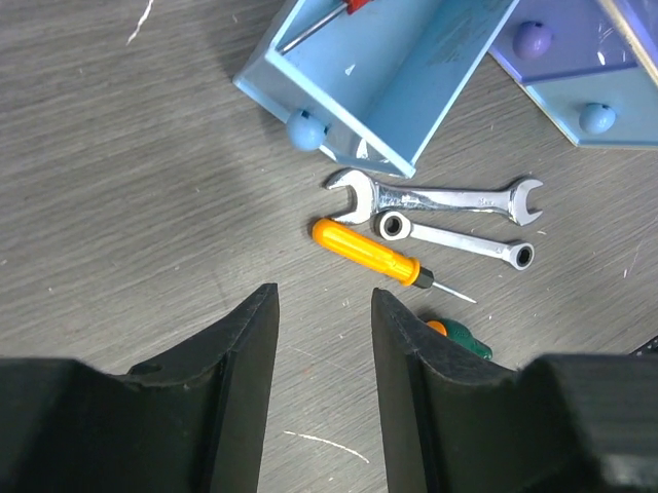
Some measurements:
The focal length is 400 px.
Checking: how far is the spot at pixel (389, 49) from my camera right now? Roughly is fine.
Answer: Its depth is about 9 inches.
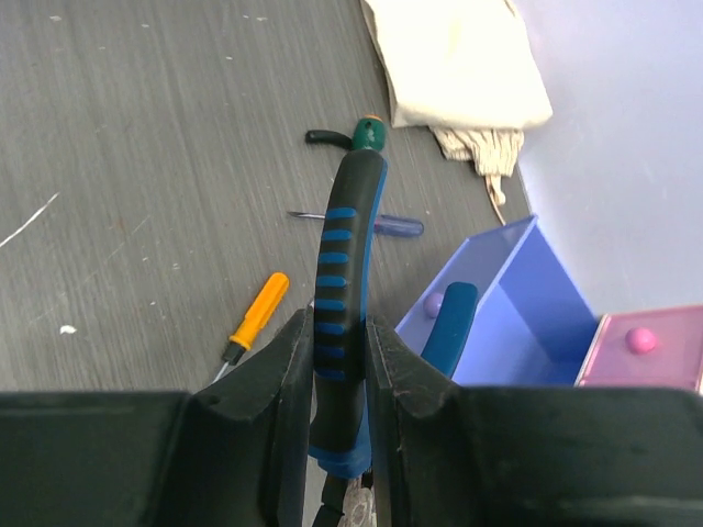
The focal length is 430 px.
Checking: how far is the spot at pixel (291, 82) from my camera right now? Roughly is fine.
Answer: Its depth is about 17 inches.
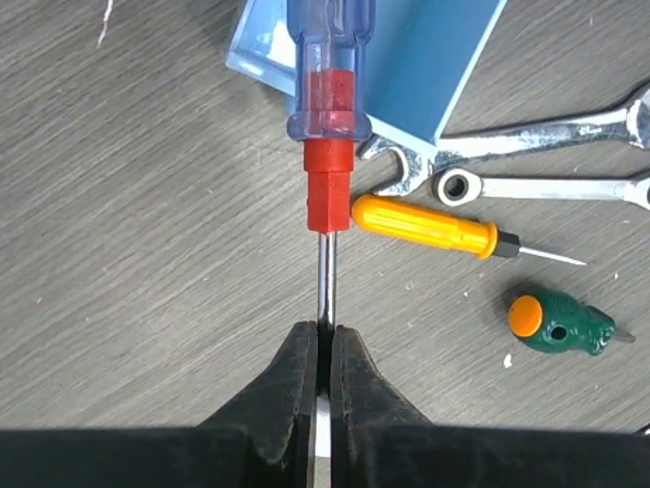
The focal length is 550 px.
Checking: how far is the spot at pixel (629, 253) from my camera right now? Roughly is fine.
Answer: Its depth is about 12 inches.
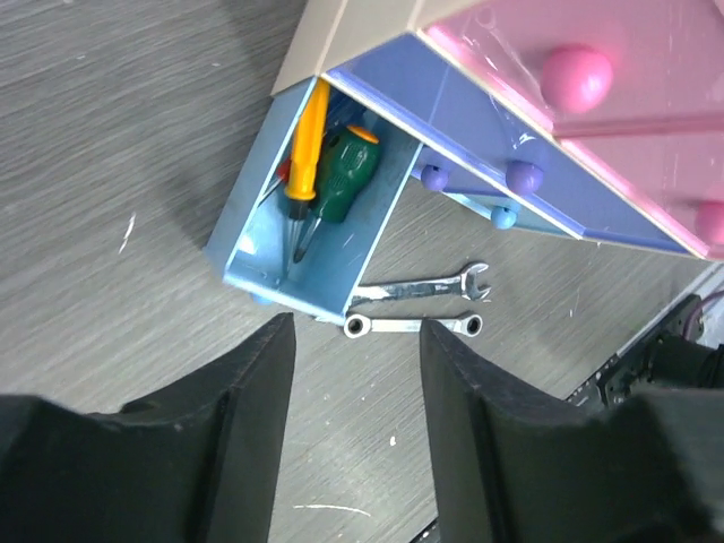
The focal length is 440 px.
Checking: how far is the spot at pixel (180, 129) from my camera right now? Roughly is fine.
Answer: Its depth is about 10 inches.
